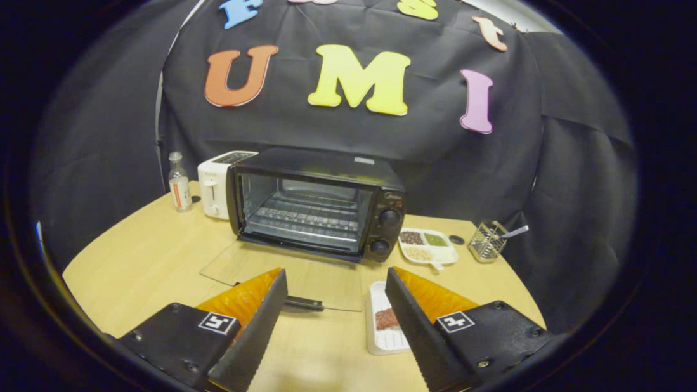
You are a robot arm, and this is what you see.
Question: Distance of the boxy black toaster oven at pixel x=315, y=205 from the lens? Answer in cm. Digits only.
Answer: 56.2

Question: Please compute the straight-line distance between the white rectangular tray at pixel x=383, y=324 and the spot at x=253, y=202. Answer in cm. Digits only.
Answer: 39.9

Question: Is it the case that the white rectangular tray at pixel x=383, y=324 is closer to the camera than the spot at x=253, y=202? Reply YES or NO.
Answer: YES.

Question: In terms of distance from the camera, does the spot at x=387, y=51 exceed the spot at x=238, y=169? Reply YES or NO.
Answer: YES.

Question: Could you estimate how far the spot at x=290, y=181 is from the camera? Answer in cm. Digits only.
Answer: 60.0

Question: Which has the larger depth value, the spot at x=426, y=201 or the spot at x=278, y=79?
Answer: spot at x=426, y=201

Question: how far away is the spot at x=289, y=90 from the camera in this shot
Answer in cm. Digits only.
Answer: 61.1

